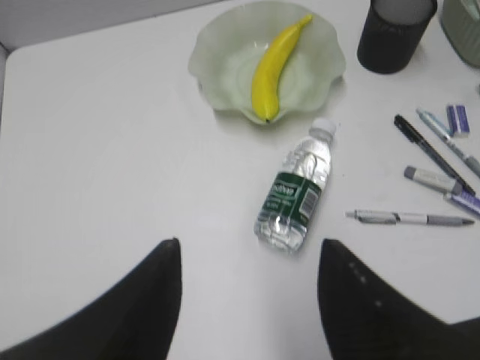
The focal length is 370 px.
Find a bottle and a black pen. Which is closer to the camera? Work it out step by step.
Bottle: pixel (287, 210), depth ≈ 43.0 cm
Black pen: pixel (400, 123), depth ≈ 51.3 cm
Depths: 43.0 < 51.3
Closer to the camera: bottle
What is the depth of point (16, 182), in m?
0.534
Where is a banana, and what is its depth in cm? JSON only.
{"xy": [265, 105], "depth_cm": 49.1}
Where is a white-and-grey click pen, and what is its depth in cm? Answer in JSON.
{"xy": [367, 217], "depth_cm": 46.6}
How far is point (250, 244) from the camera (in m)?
0.465
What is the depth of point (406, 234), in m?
0.453
